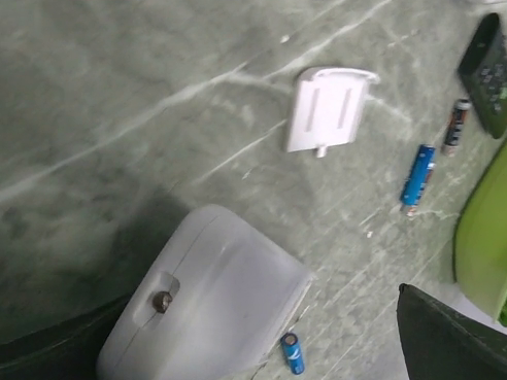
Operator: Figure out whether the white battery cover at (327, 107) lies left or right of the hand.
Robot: right
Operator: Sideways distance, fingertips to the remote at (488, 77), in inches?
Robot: right by 5.3
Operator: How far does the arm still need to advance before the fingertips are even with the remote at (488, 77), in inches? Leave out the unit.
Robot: 7.1
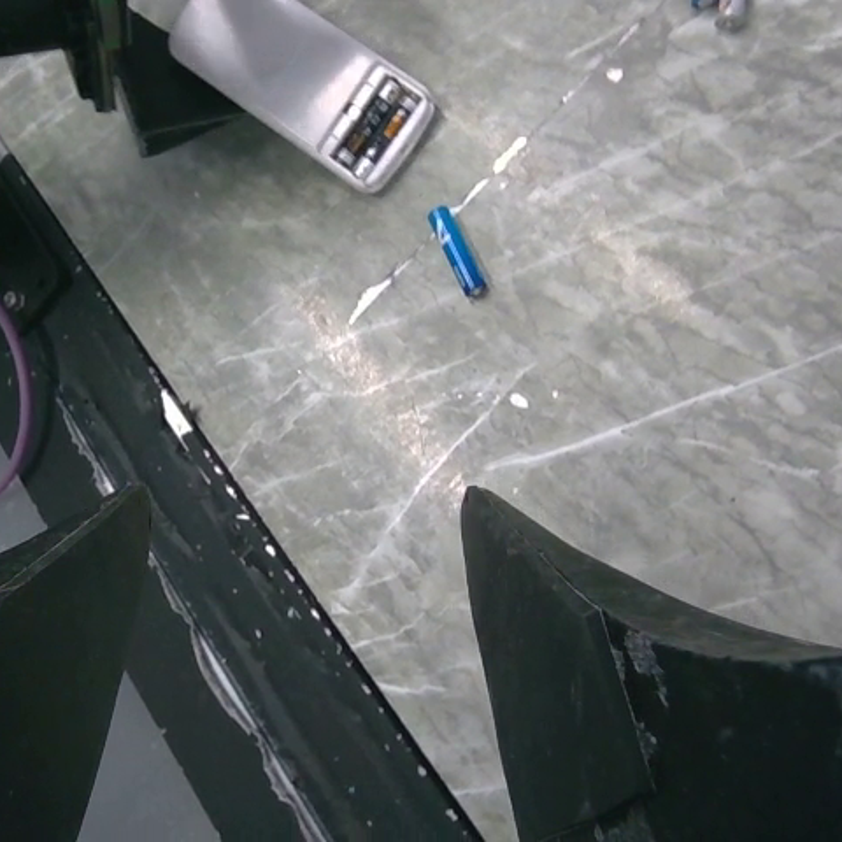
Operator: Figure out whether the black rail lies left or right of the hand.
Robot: left
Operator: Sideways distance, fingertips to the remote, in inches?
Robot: left by 0.8
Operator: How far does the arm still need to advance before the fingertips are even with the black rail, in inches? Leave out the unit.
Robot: 3.3
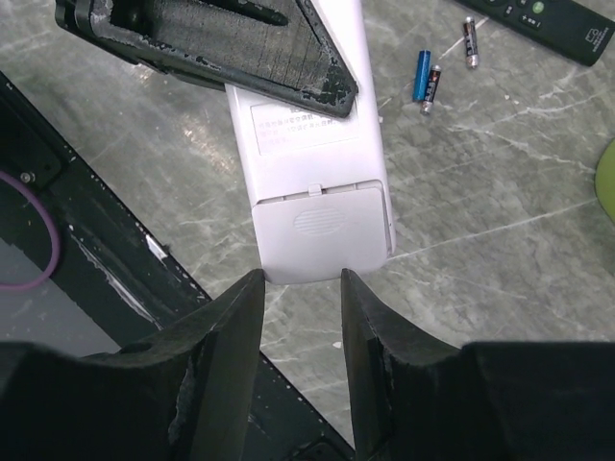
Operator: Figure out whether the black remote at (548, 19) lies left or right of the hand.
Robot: right
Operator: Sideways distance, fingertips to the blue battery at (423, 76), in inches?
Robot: right by 4.1
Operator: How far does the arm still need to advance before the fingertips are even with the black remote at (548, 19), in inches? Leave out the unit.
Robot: 10.6
